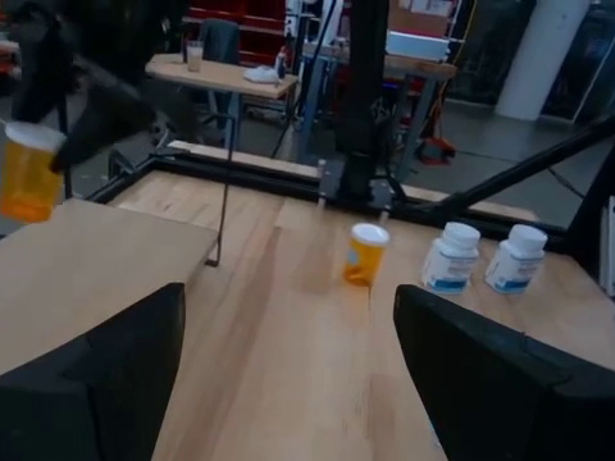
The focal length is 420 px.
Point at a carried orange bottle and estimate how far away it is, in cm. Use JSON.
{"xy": [28, 173], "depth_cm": 29.9}
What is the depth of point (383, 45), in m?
0.57
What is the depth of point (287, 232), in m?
0.61
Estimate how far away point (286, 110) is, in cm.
352.5
